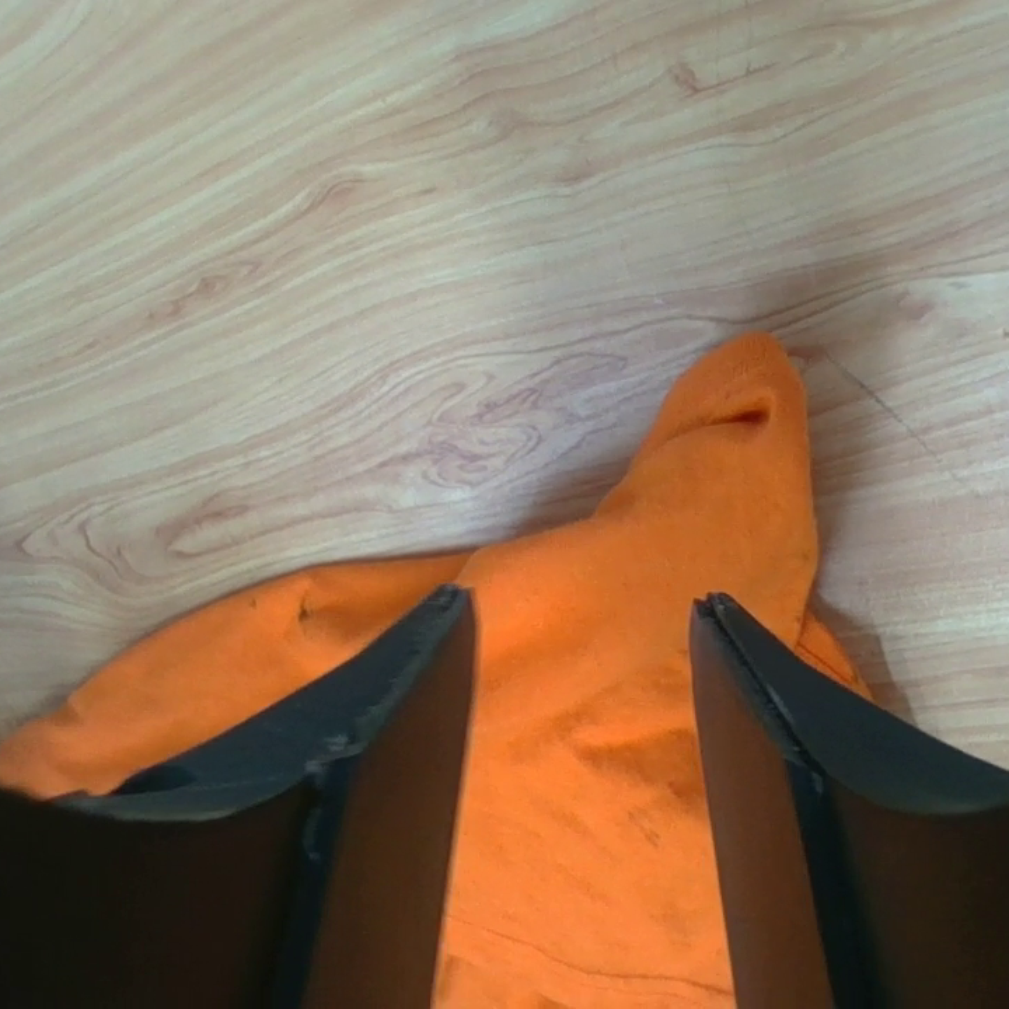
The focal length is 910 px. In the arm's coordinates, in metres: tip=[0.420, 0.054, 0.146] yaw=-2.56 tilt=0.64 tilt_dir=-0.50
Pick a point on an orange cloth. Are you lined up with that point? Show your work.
Orange cloth: pixel (583, 922)
Going straight down, the gripper lands at: (704, 453)
Gap right in the picture: about -0.043 m
Gap up in the picture: about -0.186 m
Picture right, in the arm's axes = (cos(yaw), sin(yaw)) = (cos(-2.56), sin(-2.56)) = (-0.836, -0.549)
Picture up, in the arm's axes = (-sin(yaw), cos(yaw)) = (0.549, -0.836)
Move = gap right * picture right + gap up * picture up = -0.043 * (-0.836, -0.549) + (-0.186) * (0.549, -0.836) = (-0.066, 0.179) m
New position = tip + move = (0.420, 0.054) + (-0.066, 0.179) = (0.354, 0.233) m
Length of the move = sqrt((-0.066)^2 + 0.179^2) = 0.191 m
Lined up (within 0.02 m)? 0.191 >= 0.02, so no
